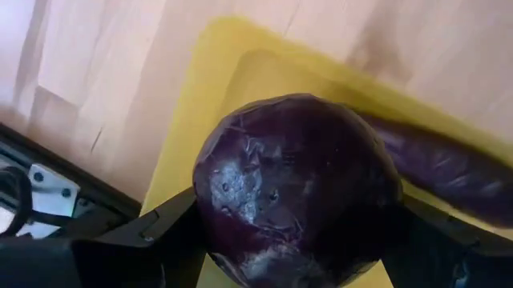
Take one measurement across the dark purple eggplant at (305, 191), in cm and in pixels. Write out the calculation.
True size ≈ 6.2 cm
Opposite edges: (201, 215), (396, 172)
Apparent size = √((396 - 201)² + (215 - 172)²) = 200 px
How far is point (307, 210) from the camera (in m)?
0.07
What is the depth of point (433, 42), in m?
0.18
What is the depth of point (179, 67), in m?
0.21
